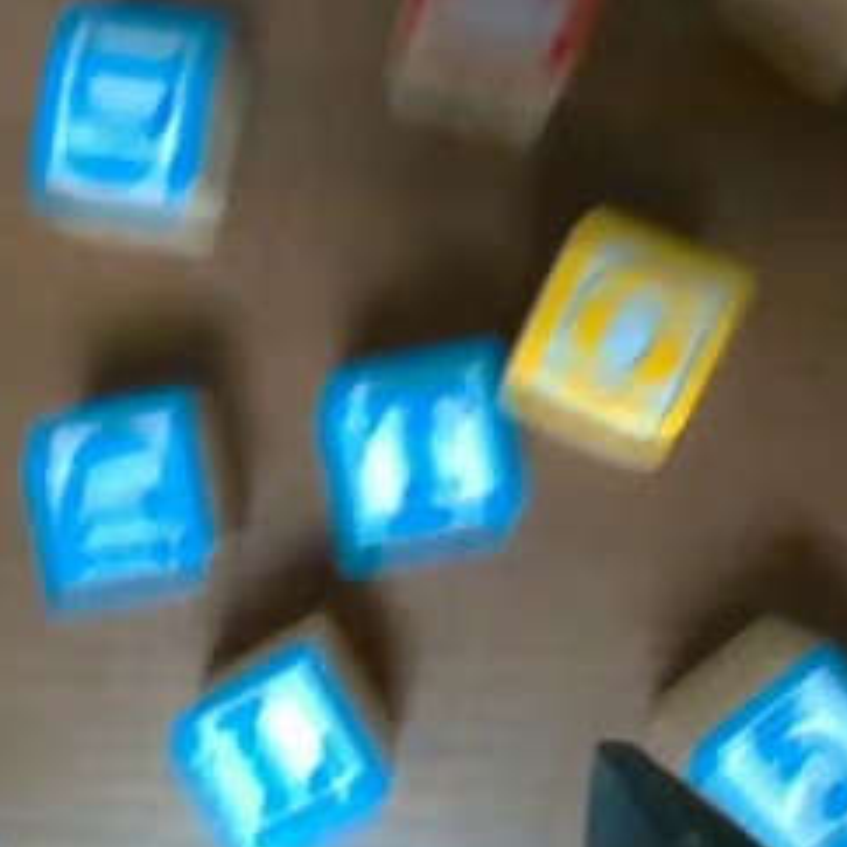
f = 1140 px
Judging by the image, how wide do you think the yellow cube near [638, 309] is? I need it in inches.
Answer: 1.2 in
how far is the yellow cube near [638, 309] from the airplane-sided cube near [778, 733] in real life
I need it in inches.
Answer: 2.8 in
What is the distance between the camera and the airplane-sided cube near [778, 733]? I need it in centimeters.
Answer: 18.3 cm
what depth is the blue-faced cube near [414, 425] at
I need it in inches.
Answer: 7.5 in
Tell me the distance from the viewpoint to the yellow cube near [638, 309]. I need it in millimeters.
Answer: 185 mm
